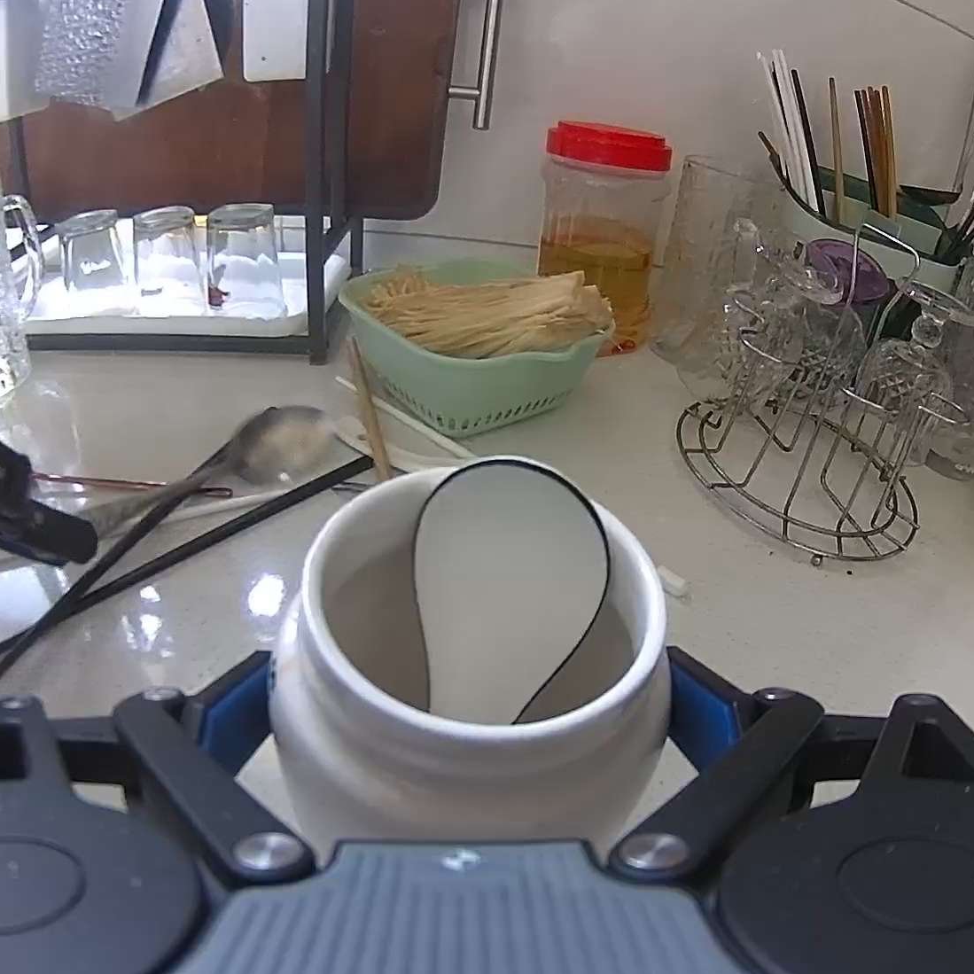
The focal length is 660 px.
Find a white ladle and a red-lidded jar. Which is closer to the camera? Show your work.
White ladle: at (509, 542), depth ≈ 12.7 cm
Red-lidded jar: at (608, 175), depth ≈ 41.2 cm
Depths: 12.7 < 41.2
Closer to the camera: white ladle
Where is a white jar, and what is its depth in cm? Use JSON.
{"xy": [371, 767], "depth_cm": 8.9}
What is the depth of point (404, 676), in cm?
13.8
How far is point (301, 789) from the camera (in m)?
0.10
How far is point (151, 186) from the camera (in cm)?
44.5
